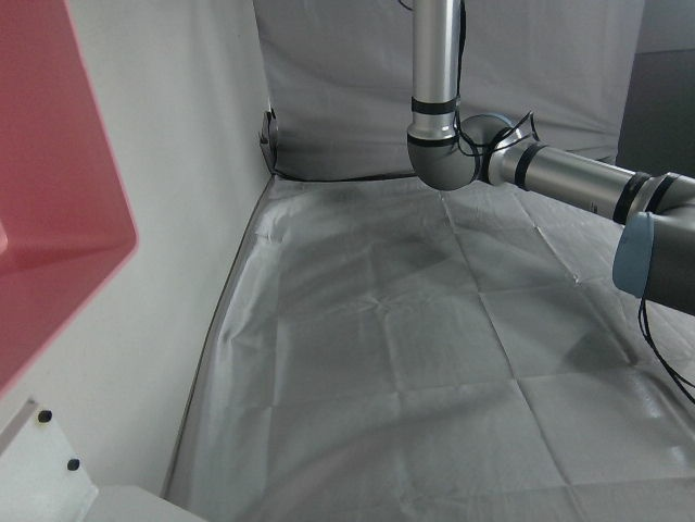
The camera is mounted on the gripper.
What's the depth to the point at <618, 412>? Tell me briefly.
Depth: 0.687 metres.

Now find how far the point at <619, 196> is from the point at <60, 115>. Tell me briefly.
Straight line: 0.796 metres.

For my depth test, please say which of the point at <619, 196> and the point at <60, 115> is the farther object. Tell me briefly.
It would be the point at <619, 196>.

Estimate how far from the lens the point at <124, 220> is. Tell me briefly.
The point at <124, 220> sits about 0.380 metres away.

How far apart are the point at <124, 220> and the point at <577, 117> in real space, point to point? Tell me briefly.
~1.273 metres

